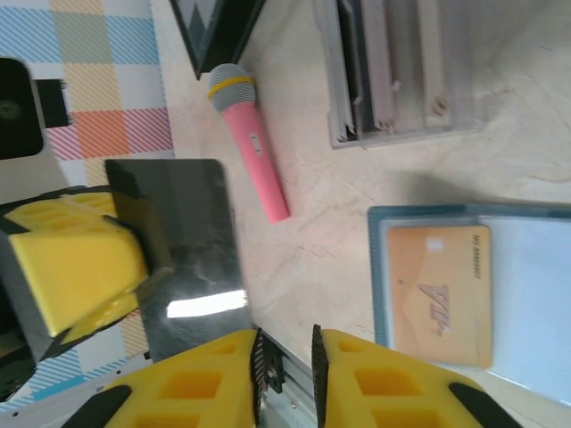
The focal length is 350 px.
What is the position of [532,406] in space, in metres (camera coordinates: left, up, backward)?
(-0.145, -0.110, -0.201)

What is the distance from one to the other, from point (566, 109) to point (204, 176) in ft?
0.548

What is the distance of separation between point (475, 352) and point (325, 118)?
205 mm

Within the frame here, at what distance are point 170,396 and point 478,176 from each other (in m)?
0.197

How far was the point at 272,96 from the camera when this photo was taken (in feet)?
1.193

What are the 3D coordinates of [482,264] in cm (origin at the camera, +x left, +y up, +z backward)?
(-11.1, -2.7, -19.2)

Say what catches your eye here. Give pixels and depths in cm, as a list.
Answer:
- tan-yellow card [437,289]: 20.4 cm
- grey tray-like box [401,72]: 16.2 cm
- glossy black card [183,251]: 10.9 cm

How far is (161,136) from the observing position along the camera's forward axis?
74.3 cm

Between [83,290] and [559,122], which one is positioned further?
[559,122]

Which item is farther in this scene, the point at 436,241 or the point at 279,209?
the point at 279,209

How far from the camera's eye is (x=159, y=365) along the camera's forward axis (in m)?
0.070

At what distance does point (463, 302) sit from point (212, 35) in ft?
1.098

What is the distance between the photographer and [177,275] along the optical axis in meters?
0.111

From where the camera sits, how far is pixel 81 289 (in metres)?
0.109

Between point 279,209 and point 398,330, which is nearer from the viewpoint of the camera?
point 398,330

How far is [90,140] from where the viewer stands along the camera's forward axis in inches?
26.55

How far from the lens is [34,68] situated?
24.25 inches

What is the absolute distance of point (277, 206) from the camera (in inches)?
14.69
